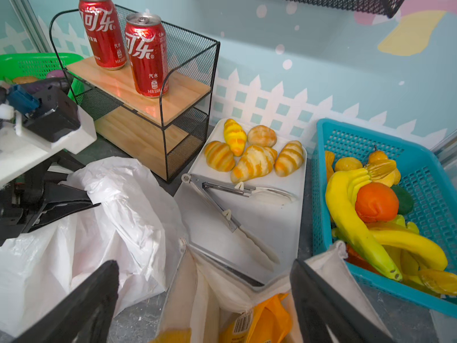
From the gripper's fingertips, which is farther away: the yellow-orange snack packet or the white tray at (261, 226)?

the white tray

From the camera's perspective, does the hand sit right or left of the orange at (376, 202)?

left

Which way across the photo must the white plastic carrier bag at (54, 267) be dragged so that it reaches the orange at (376, 202)? Answer right or left.

right

